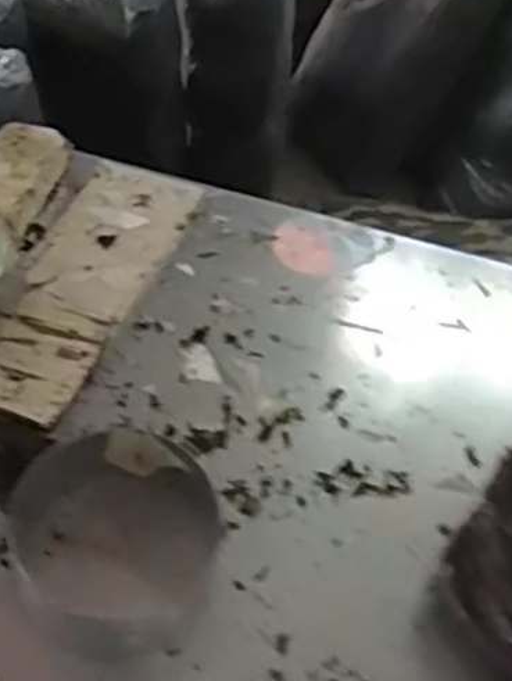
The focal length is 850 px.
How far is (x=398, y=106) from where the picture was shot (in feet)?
7.003

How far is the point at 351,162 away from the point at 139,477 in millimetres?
1478

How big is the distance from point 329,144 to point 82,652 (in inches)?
64.73

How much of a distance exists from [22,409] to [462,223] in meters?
0.797

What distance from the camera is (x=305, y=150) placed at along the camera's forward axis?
7.026 feet

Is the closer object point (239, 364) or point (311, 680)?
point (311, 680)

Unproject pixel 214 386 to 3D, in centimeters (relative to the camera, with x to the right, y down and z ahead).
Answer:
(-4.9, 5.1, 94.2)

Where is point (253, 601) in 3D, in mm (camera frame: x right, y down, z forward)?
(-5, 240, 783)

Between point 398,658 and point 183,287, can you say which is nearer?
point 398,658

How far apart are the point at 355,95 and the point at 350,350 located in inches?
49.43

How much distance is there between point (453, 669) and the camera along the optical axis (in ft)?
2.594

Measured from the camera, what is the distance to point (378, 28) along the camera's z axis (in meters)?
2.089

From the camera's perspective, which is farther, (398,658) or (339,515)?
(339,515)

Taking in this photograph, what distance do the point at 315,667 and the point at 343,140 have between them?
1.589 metres

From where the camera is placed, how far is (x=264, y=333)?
3.302ft

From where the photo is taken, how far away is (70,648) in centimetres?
71.1

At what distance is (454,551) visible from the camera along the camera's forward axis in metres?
0.791

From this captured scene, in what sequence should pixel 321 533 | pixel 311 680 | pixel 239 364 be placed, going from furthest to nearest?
pixel 239 364 → pixel 321 533 → pixel 311 680

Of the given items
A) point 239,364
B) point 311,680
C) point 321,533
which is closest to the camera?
point 311,680

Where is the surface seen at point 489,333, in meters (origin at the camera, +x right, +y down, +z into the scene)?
(0.269, -0.007, 1.063)

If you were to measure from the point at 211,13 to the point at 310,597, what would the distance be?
1.132 meters

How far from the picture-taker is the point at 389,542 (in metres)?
0.853

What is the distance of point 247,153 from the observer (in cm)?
209.5
